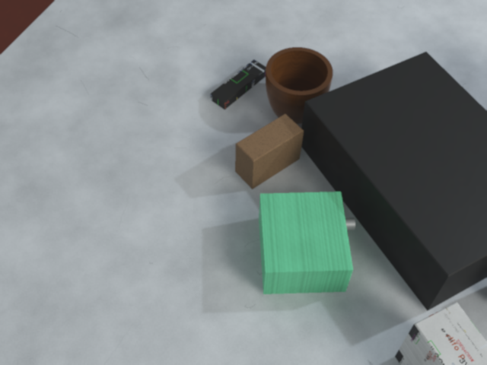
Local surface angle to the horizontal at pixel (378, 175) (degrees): 0
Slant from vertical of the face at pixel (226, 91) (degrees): 90
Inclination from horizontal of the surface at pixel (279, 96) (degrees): 88
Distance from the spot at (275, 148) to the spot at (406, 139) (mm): 104
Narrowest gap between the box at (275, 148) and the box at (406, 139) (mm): 9
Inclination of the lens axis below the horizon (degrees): 55
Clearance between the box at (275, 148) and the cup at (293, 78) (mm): 17
